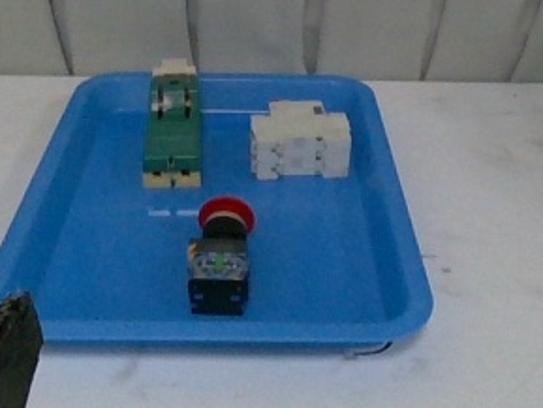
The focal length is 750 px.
How wide do my fingers need to spread to hold the white block @ <299, 143>?
[A] 77mm [B] 37mm

A

What is the distance between the camera and the blue tray?
[A] 497mm [B] 1087mm

A

Measure how far the button @ <222, 256> and the white block @ <299, 143> are from each other.
[A] 150mm [B] 287mm

A

Report the depth value at the green-topped block @ <171, 125>.
[A] 601mm [B] 1140mm

A

Distance of the blue tray @ <96, 271> relative to the green-topped block @ <171, 125>?
[A] 79mm [B] 149mm [C] 284mm

B

distance camera the white block @ <299, 143>
[A] 387mm [B] 586mm

B

